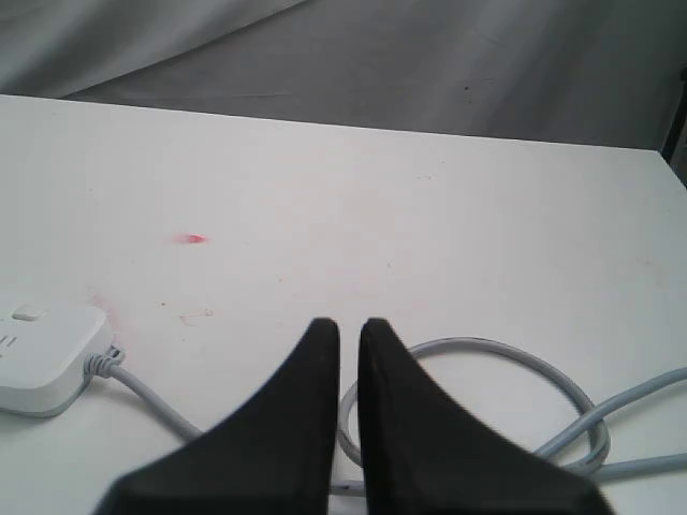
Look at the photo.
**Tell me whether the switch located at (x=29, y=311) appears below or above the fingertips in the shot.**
Above.

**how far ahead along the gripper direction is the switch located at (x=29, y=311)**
8.0 in.

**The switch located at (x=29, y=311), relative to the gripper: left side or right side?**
Left.

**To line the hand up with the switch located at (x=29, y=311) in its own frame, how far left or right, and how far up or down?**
Left 7.8 in, down 3.6 in.

